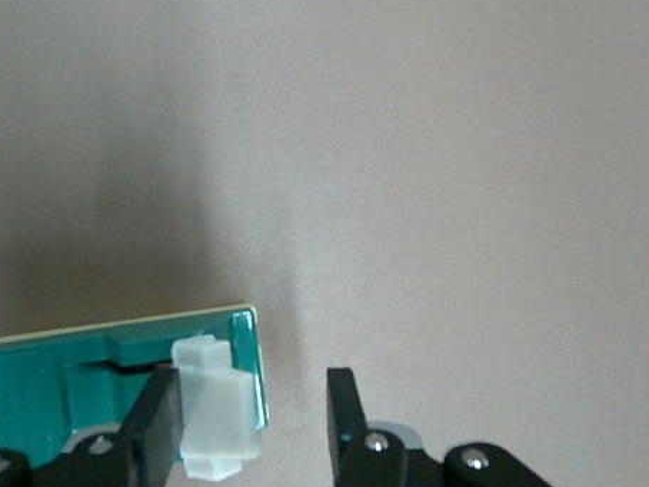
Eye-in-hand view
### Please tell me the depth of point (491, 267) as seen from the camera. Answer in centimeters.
around 25.1 cm

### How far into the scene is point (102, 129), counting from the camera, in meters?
around 0.214 m

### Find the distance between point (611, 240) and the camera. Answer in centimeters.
around 26.5 cm

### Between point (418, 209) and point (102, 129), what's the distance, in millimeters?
around 137 mm

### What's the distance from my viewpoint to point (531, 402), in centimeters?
around 25.4 cm

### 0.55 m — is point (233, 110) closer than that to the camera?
yes

